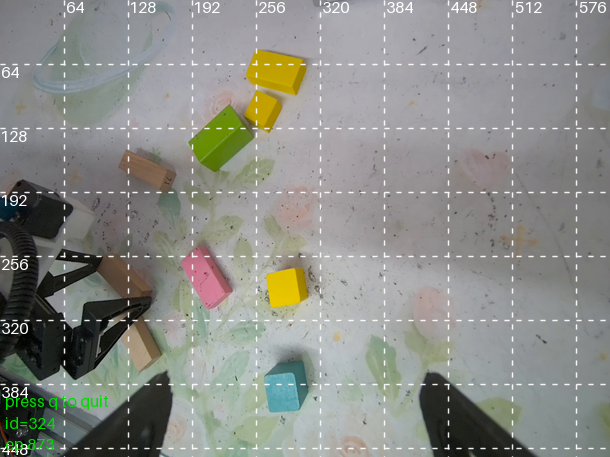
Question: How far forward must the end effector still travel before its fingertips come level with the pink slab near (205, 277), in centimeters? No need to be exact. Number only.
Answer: 17

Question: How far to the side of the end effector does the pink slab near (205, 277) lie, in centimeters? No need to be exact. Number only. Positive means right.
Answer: -10

